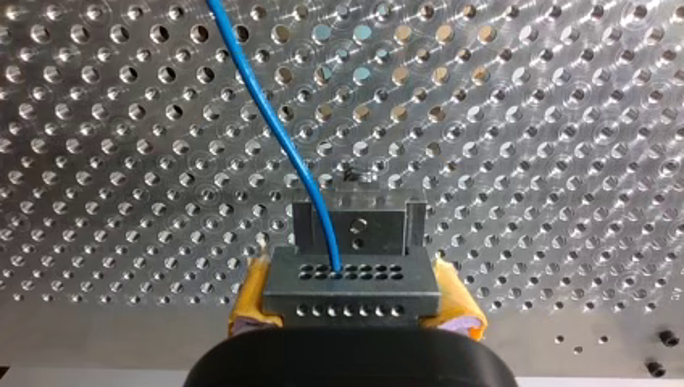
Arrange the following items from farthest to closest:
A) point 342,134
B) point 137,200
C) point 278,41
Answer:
1. point 137,200
2. point 342,134
3. point 278,41

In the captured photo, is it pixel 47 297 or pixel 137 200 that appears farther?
pixel 47 297

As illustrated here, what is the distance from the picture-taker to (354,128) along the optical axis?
0.866ft

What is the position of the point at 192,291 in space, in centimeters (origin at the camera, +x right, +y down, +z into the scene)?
(-10.1, 5.6, 32.5)

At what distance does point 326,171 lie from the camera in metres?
0.28

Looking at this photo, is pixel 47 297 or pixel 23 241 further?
pixel 47 297

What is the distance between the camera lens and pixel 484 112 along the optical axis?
257 mm

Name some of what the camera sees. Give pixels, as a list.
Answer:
- connector [352,282]

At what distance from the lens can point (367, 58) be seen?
0.24 metres

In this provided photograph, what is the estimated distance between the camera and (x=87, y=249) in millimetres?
313

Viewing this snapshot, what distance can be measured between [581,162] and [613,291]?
101 mm

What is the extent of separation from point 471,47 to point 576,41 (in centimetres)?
5.0

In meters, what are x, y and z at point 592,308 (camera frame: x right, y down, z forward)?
(0.164, 0.067, 0.322)

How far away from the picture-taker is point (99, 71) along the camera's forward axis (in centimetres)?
25.2

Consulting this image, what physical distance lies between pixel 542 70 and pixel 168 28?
0.19 meters

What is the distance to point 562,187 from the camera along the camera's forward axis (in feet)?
0.91

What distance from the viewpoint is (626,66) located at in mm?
243

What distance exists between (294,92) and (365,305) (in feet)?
0.54
